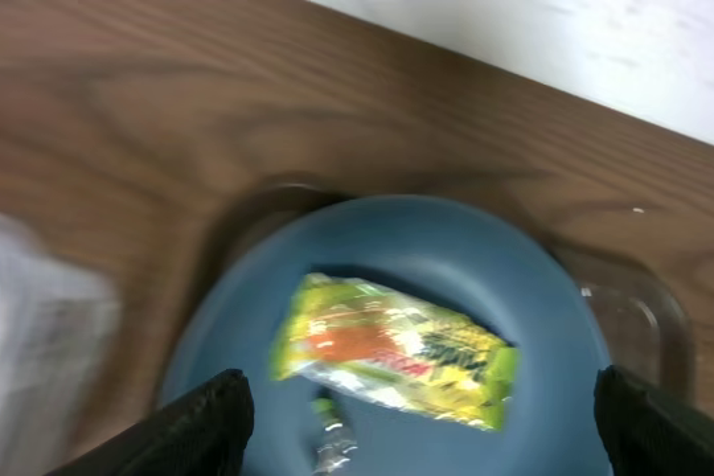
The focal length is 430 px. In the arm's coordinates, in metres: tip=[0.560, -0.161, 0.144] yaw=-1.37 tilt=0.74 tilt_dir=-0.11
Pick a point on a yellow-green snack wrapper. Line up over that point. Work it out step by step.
Yellow-green snack wrapper: at (397, 351)
Where the gripper would land: (351, 364)
Offset right in the image ≈ 0.023 m
Offset up in the image ≈ 0.007 m
Image right, in the arm's axes = (cos(yaw), sin(yaw)) = (cos(-1.37), sin(-1.37)) = (0.199, -0.980)
Image up, in the arm's axes = (-sin(yaw), cos(yaw)) = (0.980, 0.199)
Move = offset right · image right + offset up · image up = 0.023 · (0.199, -0.980) + 0.007 · (0.980, 0.199) = (0.011, -0.021) m
Goal = tip + move = (0.560, -0.161) + (0.011, -0.021) = (0.571, -0.182) m
Distance to move = √(0.011² + (-0.021)²) = 0.024 m
Already lined up (within 0.02 m)? 0.024 ≥ 0.02, so no
